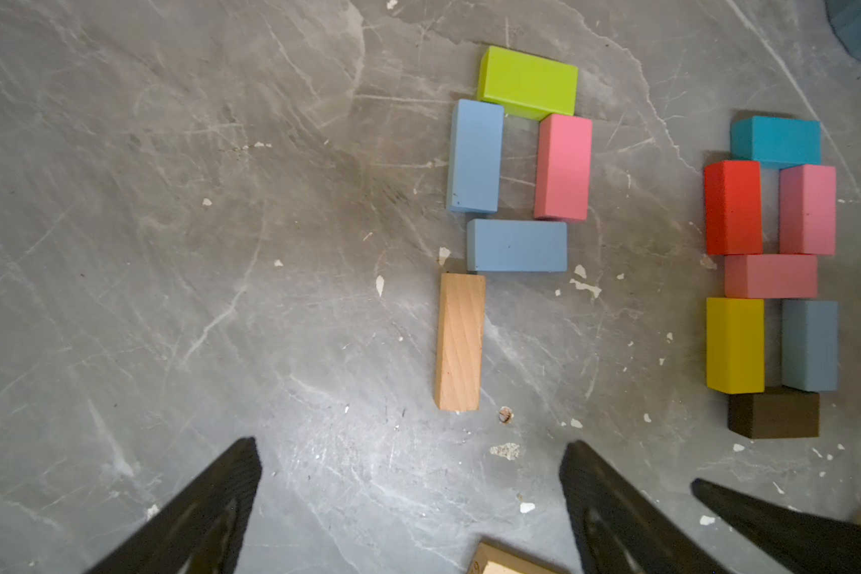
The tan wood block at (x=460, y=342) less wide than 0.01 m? no
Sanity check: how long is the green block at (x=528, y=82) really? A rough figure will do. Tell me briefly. Estimated 0.06 m.
